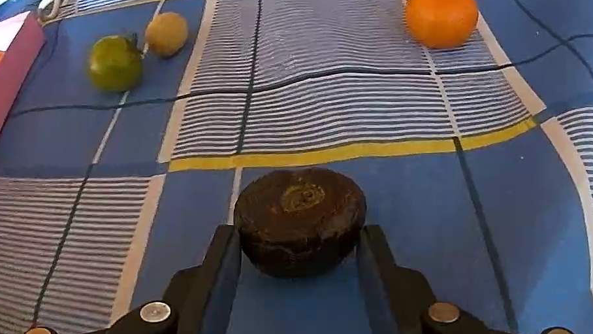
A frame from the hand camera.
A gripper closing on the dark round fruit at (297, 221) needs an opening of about 39 millimeters.
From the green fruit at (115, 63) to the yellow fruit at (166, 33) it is 41 millimeters.
